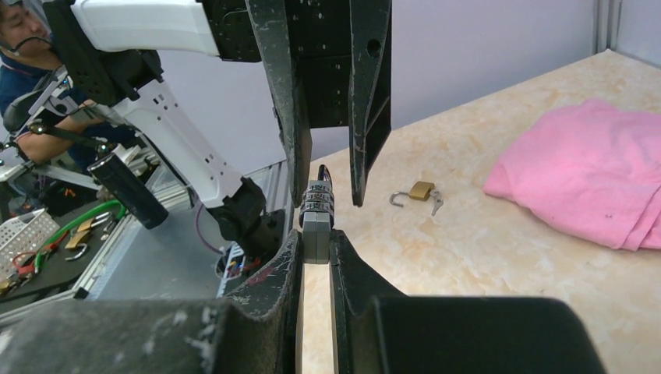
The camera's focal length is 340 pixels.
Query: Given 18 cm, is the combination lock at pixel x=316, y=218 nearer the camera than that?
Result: yes
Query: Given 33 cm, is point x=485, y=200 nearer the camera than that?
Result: no
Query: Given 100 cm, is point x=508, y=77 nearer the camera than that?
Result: yes
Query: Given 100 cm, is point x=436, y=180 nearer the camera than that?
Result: yes
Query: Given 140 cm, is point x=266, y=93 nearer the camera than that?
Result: yes
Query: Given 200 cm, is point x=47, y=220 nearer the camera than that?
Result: yes
